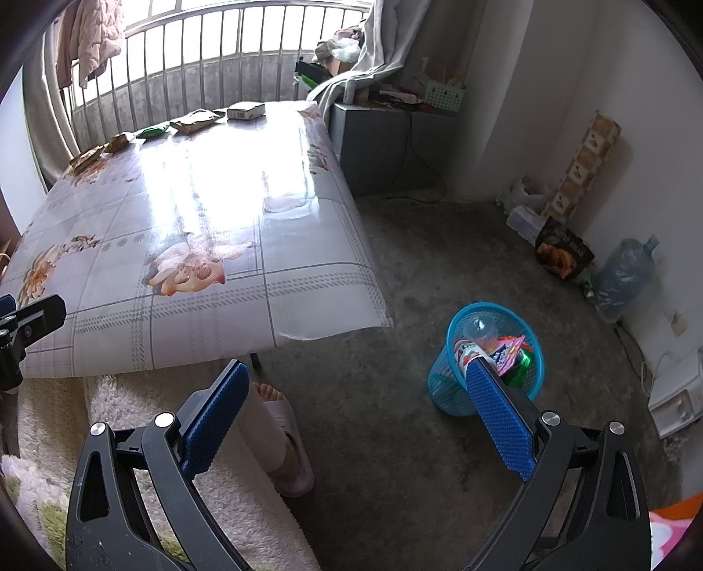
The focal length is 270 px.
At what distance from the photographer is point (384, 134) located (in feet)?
2.952

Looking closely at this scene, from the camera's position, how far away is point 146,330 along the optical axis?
0.513 ft

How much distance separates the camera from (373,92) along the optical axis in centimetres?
87.4

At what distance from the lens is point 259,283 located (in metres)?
0.197

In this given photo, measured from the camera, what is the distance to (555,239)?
944 millimetres

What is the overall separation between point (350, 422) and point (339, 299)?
0.479m

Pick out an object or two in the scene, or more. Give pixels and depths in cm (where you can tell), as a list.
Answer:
- blue mesh waste basket (448, 387)
- pink wrapper (510, 347): 46.1 cm
- grey cabinet (382, 145): 94.0 cm
- water jug (624, 277)
- clear bottle (480, 328)

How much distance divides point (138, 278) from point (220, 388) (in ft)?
0.582

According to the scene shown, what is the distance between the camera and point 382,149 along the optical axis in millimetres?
956

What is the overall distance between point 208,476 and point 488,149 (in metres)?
1.388

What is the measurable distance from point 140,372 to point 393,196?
3.830 ft

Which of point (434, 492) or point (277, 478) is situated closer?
point (277, 478)

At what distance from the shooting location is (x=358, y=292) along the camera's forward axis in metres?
0.208

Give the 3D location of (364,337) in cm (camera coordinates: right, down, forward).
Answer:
(1.4, 13.0, 71.7)

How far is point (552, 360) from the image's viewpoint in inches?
28.96

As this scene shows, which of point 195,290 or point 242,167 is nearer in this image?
point 195,290

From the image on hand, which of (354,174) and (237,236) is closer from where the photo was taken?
(237,236)

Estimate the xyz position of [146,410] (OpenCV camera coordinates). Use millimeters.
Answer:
(-153, 88, 134)
